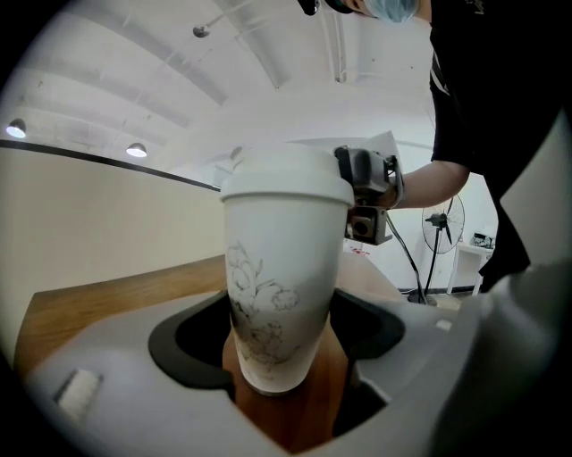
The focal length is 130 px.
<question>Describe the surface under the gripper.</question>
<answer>It is a brown wooden surface.</answer>
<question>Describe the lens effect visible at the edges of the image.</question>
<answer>Fisheye distortion with dark corners</answer>
<question>I'm wondering how far the point at (281, 286) is from the surface at (239, 128). Tell me briefly.</question>
<answer>Looks like 3.23 meters.</answer>
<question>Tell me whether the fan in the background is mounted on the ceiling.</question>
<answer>No, the fan is on a floor stand.</answer>
<question>Hey, which is nearer the camera, the point at (281, 286) or the surface at (203, 134)? Tell me briefly.</question>
<answer>The point at (281, 286), it seems.</answer>
<question>Out of the surface at (237, 209) and the surface at (239, 128), which is closer in? Answer in a sentence.</question>
<answer>The surface at (237, 209) is nearer the lens.</answer>
